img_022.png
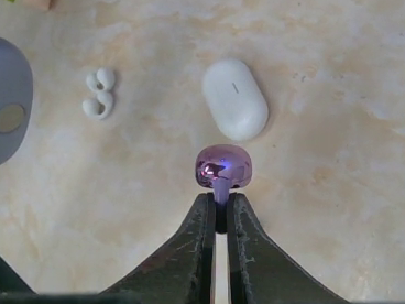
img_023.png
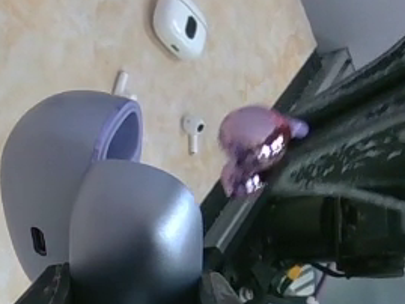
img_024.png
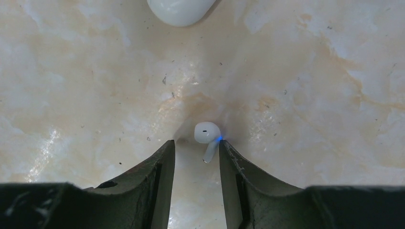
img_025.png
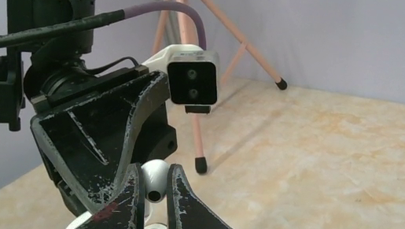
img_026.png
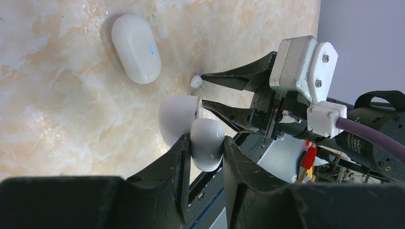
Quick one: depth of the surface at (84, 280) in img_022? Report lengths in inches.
15.8 inches.
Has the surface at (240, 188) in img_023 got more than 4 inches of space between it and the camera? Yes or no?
Yes.
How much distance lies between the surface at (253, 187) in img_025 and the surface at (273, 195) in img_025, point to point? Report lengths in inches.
1.3 inches.
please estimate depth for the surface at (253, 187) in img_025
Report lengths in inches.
20.3 inches.
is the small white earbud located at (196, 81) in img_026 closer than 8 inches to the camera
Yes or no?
No.
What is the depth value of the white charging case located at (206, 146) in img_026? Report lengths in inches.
4.9 inches.
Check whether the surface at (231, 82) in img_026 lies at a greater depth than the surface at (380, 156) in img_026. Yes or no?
Yes.
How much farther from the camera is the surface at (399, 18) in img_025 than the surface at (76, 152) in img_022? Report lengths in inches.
5.8 inches.
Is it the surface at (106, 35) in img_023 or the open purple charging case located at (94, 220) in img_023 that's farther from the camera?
The surface at (106, 35) in img_023.
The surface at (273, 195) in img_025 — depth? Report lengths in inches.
19.5 inches.
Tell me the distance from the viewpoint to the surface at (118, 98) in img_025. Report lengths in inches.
9.2 inches.
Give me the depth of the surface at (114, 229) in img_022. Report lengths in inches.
15.7 inches.
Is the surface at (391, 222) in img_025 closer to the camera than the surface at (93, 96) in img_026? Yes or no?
No.
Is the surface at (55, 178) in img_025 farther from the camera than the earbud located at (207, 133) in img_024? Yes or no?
Yes.
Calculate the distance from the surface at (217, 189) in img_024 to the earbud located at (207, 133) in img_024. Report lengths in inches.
1.9 inches.
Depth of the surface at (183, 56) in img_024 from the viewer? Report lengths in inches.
5.5 inches.
